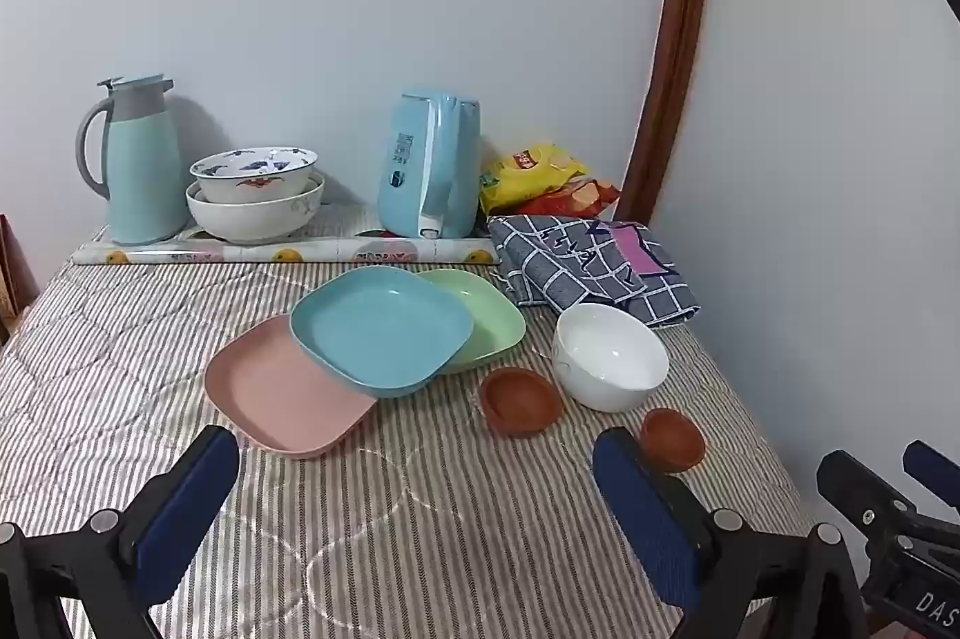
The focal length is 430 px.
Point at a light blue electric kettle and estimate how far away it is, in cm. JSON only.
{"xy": [433, 163], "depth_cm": 46.4}
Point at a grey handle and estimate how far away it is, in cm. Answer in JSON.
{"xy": [99, 188], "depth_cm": 44.7}
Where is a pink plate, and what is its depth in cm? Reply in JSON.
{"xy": [272, 390], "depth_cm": 34.7}
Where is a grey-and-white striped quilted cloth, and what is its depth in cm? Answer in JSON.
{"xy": [429, 571], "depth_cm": 24.5}
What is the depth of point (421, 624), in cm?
21.4
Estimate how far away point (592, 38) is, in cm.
57.0
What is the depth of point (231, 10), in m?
0.47
